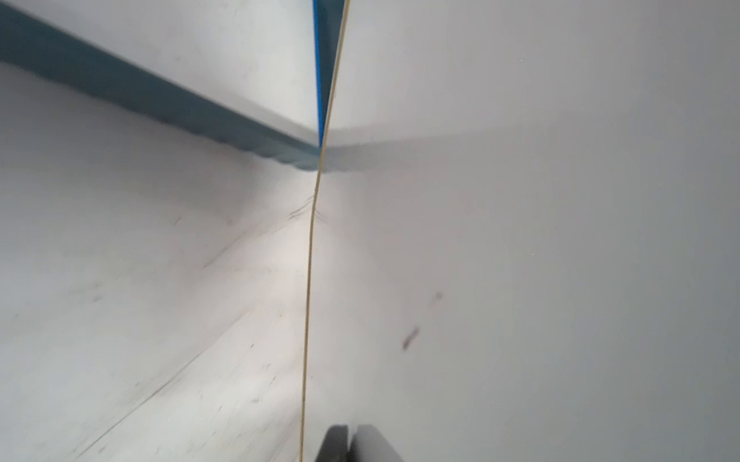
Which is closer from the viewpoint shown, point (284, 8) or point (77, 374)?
point (77, 374)

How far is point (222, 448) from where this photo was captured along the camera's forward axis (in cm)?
27.0

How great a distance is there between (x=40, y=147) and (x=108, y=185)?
3.6 cm

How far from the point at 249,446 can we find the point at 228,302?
4.03 inches

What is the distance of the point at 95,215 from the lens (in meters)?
0.23

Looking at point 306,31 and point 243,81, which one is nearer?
point 243,81

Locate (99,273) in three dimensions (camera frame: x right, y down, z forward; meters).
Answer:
(-0.158, 0.023, 0.223)

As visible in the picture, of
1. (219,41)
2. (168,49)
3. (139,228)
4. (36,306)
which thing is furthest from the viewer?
(219,41)

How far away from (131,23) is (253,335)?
22.4 cm

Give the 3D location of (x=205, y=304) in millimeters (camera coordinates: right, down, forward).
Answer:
(-119, 50, 276)

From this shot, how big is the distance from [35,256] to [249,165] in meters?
0.16

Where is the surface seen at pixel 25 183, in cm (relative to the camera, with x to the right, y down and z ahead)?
(-18.1, -2.4, 20.1)

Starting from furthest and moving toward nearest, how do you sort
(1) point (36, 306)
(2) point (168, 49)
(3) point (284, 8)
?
(3) point (284, 8), (2) point (168, 49), (1) point (36, 306)

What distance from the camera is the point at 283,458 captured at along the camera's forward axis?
12.27 inches

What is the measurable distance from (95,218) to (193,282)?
0.236 feet

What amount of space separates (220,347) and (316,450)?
0.19 meters

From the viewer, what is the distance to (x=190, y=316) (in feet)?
0.87

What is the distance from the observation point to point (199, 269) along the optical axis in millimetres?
276

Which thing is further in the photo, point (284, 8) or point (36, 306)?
point (284, 8)

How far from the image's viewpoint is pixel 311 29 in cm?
42.5

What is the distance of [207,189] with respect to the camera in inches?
11.48

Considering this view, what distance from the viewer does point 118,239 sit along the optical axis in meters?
0.23

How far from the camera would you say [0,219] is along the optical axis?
0.19 m
